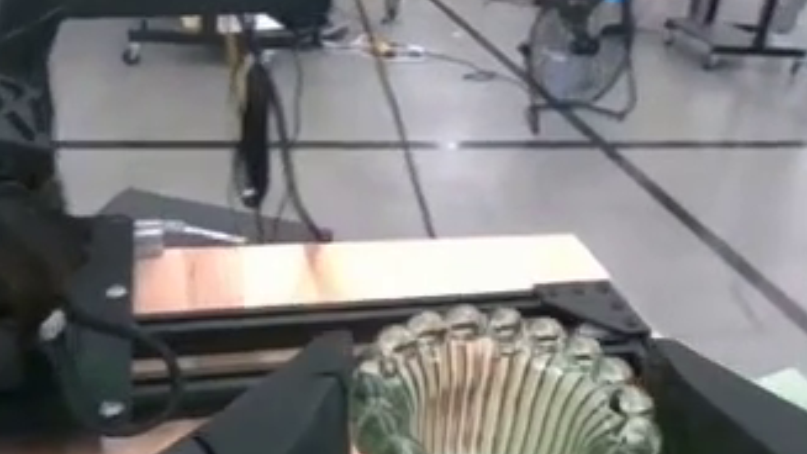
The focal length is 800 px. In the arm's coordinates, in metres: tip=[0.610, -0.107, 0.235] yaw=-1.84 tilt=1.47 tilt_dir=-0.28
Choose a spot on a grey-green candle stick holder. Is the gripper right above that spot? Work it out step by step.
Grey-green candle stick holder: pixel (494, 452)
Spot straight below the gripper: (492, 425)
Gap right in the picture: about 0.002 m
Gap up in the picture: about 0.001 m
Picture right, in the arm's axes = (cos(yaw), sin(yaw)) = (cos(-1.84), sin(-1.84)) = (-0.266, -0.964)
Picture up, in the arm's axes = (-sin(yaw), cos(yaw)) = (0.964, -0.266)
Move = gap right * picture right + gap up * picture up = 0.002 * (-0.266, -0.964) + 0.001 * (0.964, -0.266) = (0.000, -0.002) m
Target = tip + move = (0.610, -0.107) + (0.000, -0.002) = (0.610, -0.109) m
Length of the move = sqrt(0.000^2 + (-0.002)^2) = 0.002 m
Lined up (within 0.02 m)? 0.002 < 0.02, so yes
